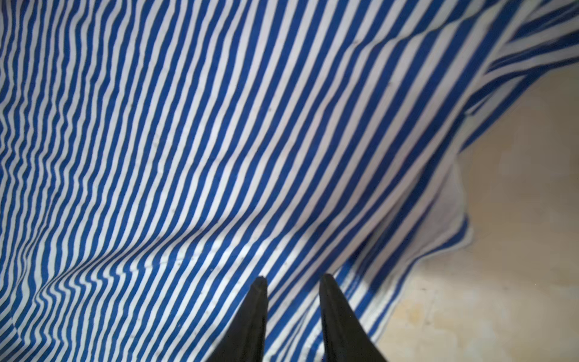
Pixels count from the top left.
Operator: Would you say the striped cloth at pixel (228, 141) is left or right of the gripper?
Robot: left
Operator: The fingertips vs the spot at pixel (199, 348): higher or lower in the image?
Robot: higher
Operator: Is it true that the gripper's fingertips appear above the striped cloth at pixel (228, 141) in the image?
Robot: no
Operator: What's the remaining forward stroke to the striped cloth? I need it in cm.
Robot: 6.1
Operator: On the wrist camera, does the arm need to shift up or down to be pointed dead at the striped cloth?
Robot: up
